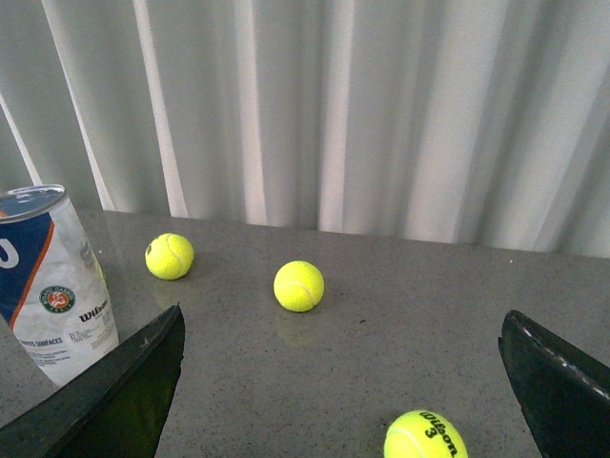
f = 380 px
does the spot at pixel [279, 67] exceed 43 centimeters in distance from the camera
Answer: yes
Work out how far the spot at pixel [557, 245] is from the spot at pixel [264, 285]. Tell me briefly.
Answer: Approximately 54.3 centimeters.
Estimate depth: the spot at pixel [72, 303]. Tell me briefly.
Answer: 33.8 centimeters, roughly.
farther from camera: the spot at pixel [264, 285] or the spot at pixel [499, 185]? Answer in a sentence.
Answer: The spot at pixel [499, 185] sits farther back.
Tell me which of the spot at pixel [84, 82] and the spot at pixel [15, 284] sits nearer to the lens. Answer in a sentence.
Answer: Pretty sure it's the spot at pixel [15, 284].
Find the depth of the spot at pixel [557, 245]. Tell me briefly.
Answer: Maybe 69.4 centimeters.
